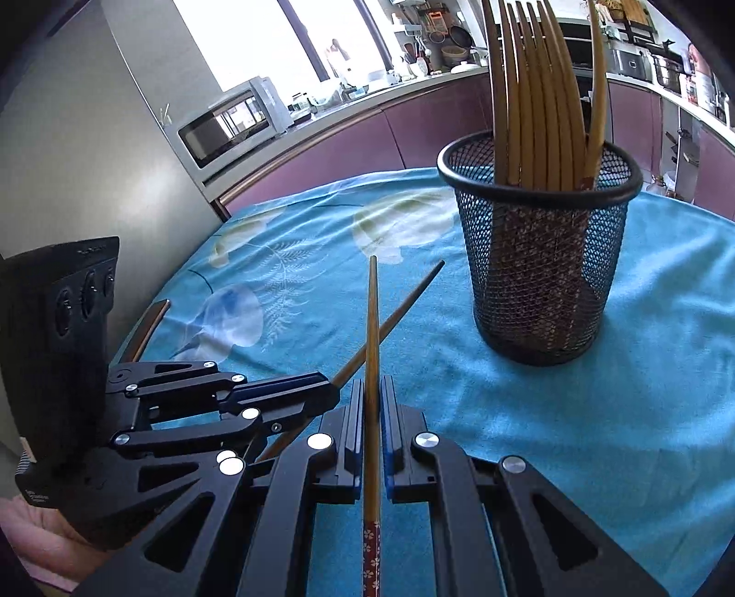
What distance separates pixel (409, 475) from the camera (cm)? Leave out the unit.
7.0

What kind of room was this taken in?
A kitchen

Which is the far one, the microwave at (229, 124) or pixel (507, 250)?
microwave at (229, 124)

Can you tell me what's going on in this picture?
A black gripper holds a chopstick over a table in a kitchen, with a mesh holder full of chopsticks nearby and another gripper beside it.

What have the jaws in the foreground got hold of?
A wooden chopstick with a patterned red end

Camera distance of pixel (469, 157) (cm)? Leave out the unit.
11.6

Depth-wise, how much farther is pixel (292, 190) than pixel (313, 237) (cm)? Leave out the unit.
44.5

